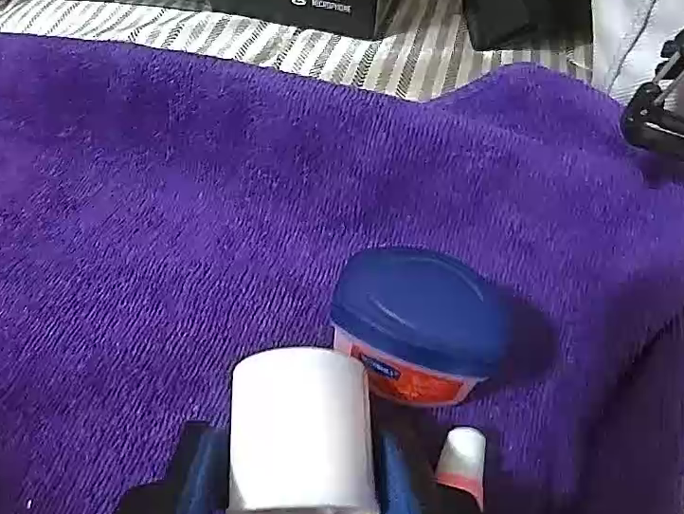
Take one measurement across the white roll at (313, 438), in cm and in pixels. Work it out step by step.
Actual size ≈ 2.7 cm
Endpoints: (230, 438), (370, 438)
Apparent size = 370 - 230 = 140 px
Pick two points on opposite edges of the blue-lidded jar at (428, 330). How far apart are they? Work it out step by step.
Actual size ≈ 3.6 cm
Endpoints: (332, 298), (505, 356)
Apparent size = sqrt((505 - 332)^2 + (356 - 298)^2) = 182 px
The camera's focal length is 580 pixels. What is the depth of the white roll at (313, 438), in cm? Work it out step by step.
Depth = focal length * actual size / apparent size = 580 * 2.7 / 140 = 11.2 cm
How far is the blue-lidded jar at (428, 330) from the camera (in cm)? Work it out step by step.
Depth = focal length * actual size / apparent size = 580 * 3.6 / 182 = 11.5 cm
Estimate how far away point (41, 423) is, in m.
0.13
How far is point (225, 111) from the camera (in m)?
0.15
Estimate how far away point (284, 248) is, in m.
0.15
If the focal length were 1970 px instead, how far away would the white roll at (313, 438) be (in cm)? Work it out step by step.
Depth = focal length * actual size / apparent size = 1970 * 2.7 / 140 = 38.0 cm
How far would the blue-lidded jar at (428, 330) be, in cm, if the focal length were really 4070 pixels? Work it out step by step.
Depth = focal length * actual size / apparent size = 4070 * 3.6 / 182 = 80.5 cm
